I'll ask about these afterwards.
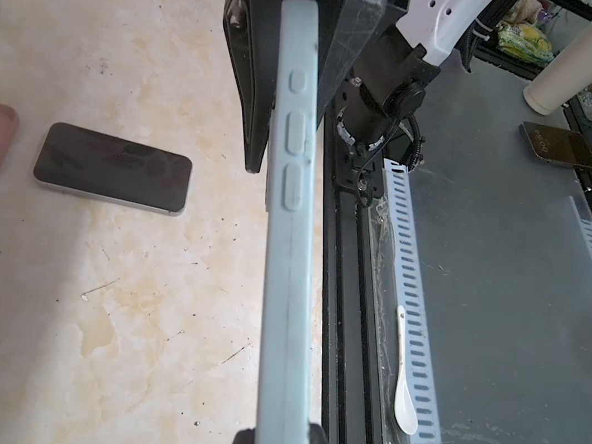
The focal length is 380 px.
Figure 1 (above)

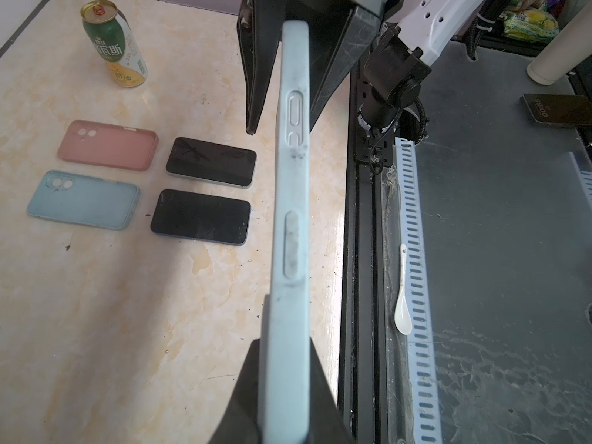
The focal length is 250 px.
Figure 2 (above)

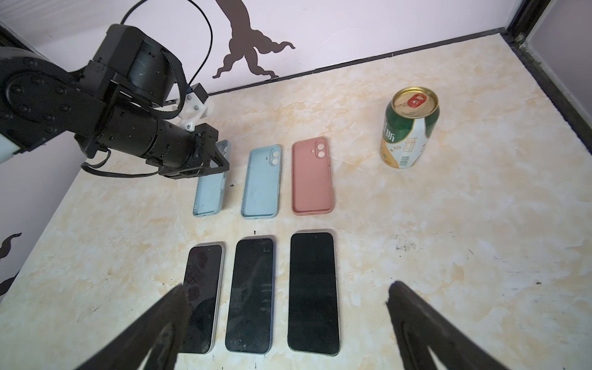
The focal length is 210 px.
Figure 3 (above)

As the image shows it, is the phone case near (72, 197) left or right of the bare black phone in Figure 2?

left

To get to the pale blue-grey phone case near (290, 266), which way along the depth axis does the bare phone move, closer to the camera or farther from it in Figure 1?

closer

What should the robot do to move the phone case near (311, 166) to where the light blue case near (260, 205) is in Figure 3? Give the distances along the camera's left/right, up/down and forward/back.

left: 9.9 centimeters / down: 7.1 centimeters / back: 0.7 centimeters

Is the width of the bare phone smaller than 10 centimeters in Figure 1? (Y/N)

Y

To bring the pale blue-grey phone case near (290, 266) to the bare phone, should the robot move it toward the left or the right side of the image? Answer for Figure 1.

left

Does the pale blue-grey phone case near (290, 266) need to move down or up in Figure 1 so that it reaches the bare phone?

up

